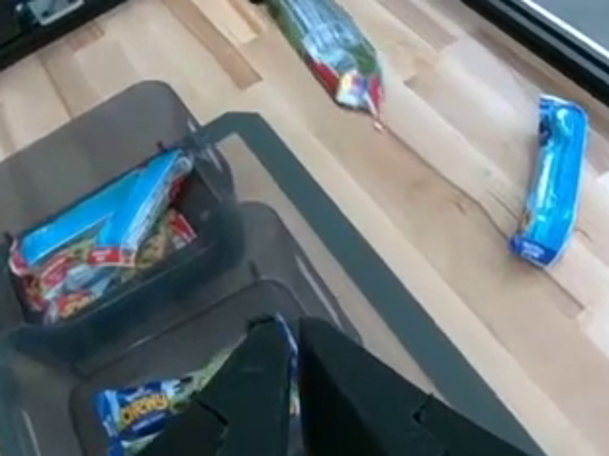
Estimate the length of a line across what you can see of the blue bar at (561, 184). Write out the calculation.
Actual size: about 3.2 cm
Edges: (531, 178), (581, 188)
Size in pixels = sqrt((581 - 531)^2 + (188 - 178)^2) = 51 px
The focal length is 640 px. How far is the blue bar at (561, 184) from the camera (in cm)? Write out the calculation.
Depth = focal length * actual size / size in pixels = 640 * 3.2 / 51 = 40.2 cm
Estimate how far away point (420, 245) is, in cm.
44.6
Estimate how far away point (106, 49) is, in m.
0.640
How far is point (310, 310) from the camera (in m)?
0.435
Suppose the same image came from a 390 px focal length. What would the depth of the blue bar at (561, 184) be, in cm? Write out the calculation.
Depth = focal length * actual size / size in pixels = 390 * 3.2 / 51 = 24.5 cm
